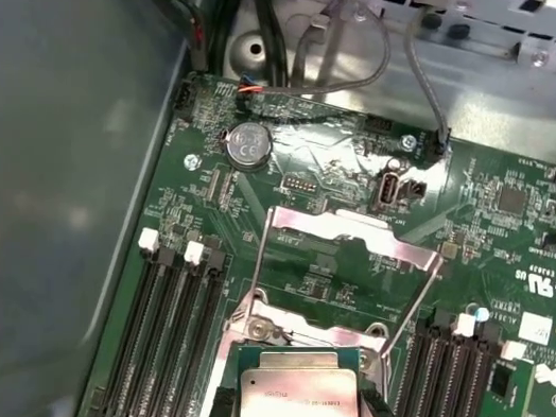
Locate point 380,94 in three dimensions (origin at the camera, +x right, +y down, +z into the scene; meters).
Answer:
(0.052, -0.057, 0.215)

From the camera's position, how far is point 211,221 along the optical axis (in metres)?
0.194

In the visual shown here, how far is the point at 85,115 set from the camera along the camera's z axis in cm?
13.7

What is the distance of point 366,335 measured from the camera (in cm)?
17.8

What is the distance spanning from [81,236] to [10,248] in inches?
1.50

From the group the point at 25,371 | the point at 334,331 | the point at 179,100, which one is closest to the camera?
the point at 25,371

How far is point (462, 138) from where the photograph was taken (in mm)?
211

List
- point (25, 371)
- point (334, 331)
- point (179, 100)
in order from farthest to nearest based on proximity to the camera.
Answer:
1. point (179, 100)
2. point (334, 331)
3. point (25, 371)

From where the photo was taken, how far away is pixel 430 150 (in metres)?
0.189

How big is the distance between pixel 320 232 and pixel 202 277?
6.8 centimetres

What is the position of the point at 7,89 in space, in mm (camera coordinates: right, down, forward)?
(-65, -29, 101)

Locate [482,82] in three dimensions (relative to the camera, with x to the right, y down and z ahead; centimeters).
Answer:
(10.4, -6.4, 21.5)

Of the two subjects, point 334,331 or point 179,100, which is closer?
point 334,331

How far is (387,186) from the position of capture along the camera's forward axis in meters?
0.183

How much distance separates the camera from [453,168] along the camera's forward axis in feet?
0.638

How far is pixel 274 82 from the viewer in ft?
0.705

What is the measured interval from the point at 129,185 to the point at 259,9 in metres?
0.115

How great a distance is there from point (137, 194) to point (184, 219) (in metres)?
0.024

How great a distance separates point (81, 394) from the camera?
185 millimetres

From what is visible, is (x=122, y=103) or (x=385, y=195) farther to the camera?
(x=385, y=195)

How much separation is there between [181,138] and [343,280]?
0.330 feet
